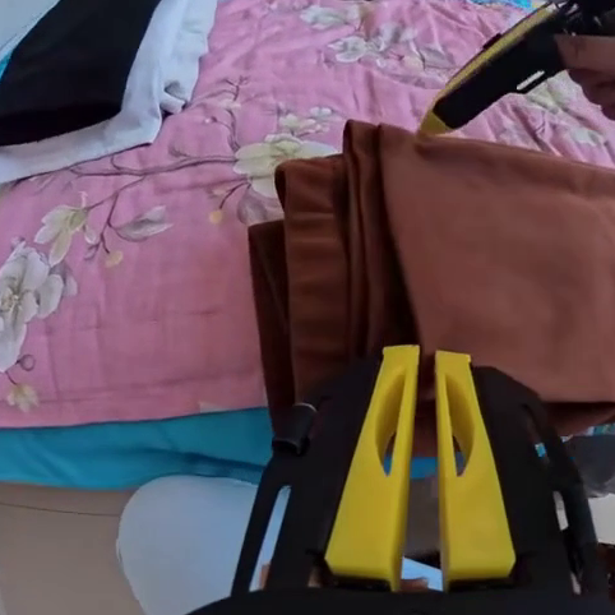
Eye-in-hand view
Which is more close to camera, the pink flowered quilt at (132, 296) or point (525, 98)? The pink flowered quilt at (132, 296)
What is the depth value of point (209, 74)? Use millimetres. Roughly 478 millimetres
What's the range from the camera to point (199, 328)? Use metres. Roughly 0.306 metres
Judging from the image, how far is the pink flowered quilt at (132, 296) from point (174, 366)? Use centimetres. Roughly 7.9 centimetres
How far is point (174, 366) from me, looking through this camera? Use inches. Roughly 11.7 inches
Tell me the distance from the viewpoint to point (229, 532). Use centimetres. Roughly 26.8 centimetres
